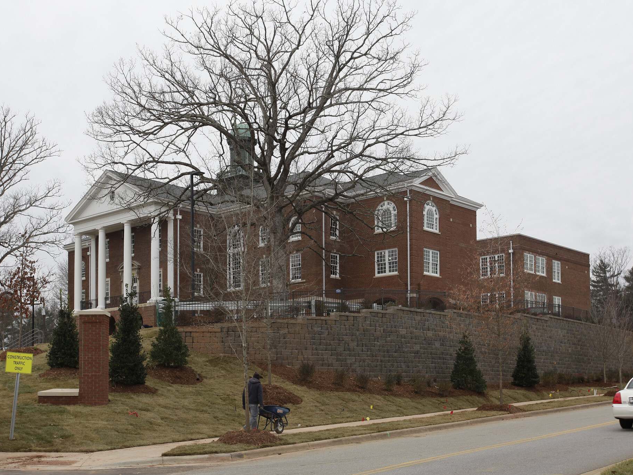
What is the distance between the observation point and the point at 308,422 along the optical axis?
2027 centimetres

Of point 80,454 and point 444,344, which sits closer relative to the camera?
point 80,454

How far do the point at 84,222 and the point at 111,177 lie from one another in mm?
12310

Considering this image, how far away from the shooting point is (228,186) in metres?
31.8

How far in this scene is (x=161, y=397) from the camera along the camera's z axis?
67.5ft

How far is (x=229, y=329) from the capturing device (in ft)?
88.1

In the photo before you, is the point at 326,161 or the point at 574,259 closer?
the point at 326,161

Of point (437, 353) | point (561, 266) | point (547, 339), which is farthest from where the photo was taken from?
point (561, 266)

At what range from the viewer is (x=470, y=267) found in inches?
1534

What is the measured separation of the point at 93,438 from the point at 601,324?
36119mm

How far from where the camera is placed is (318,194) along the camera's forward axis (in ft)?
144

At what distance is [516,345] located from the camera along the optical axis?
3403 cm

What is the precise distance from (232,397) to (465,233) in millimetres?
28570

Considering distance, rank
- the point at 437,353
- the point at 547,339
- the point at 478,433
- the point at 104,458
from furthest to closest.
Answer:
the point at 547,339, the point at 437,353, the point at 478,433, the point at 104,458

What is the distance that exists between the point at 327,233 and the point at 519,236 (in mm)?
19026

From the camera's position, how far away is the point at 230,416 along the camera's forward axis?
19.9m

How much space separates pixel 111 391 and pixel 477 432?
10.8m

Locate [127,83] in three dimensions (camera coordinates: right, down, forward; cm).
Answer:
(-898, -735, 3191)

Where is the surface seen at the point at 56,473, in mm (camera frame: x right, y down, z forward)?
(-4849, 4410, 12515)

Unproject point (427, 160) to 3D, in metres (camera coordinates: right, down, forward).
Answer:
(5.47, -3.79, 32.96)

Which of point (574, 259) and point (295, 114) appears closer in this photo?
point (295, 114)

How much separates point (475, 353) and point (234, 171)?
1665cm

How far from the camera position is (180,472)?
12.4 m
